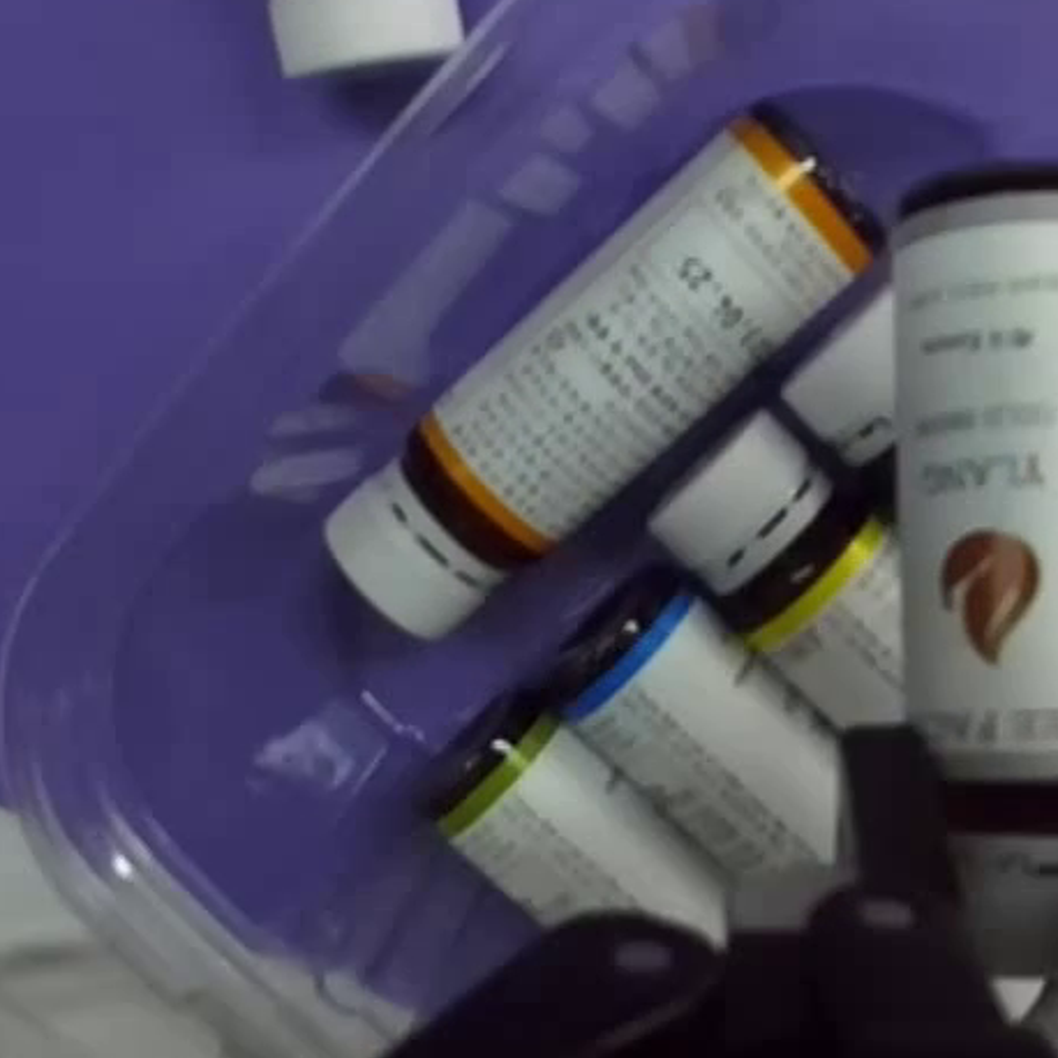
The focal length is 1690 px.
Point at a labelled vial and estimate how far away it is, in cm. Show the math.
Location: (751, 239)
Opposite edges: (365, 600), (826, 169)
Span in the image = √((826 - 365)² + (600 - 169)²) = 631 px
Physical span ≈ 7.7 cm
Distance from the camera = focal length · physical span / span in the image = 1690 · 7.7 / 631 = 20.6 cm
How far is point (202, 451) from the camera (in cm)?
22.9
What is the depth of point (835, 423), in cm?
20.8
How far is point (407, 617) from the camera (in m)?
0.215
